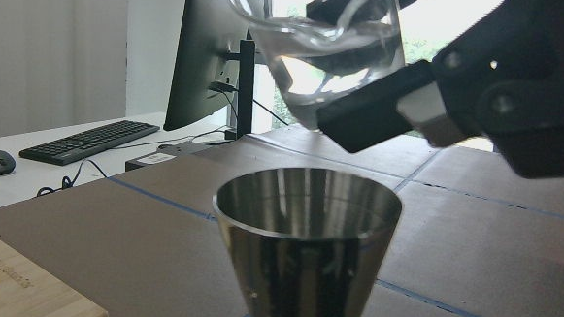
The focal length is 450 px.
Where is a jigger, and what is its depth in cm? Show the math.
Location: (309, 284)
Edge pixels: (231, 258), (381, 258)
Apparent size = 381 - 231 = 150 px
Actual size ≈ 6.0 cm
Distance from the camera = focal length × actual size / apparent size = 450 × 6.0 / 150 = 18.0 cm
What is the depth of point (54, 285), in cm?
42.6
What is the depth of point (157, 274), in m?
0.491
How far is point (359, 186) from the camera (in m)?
0.223
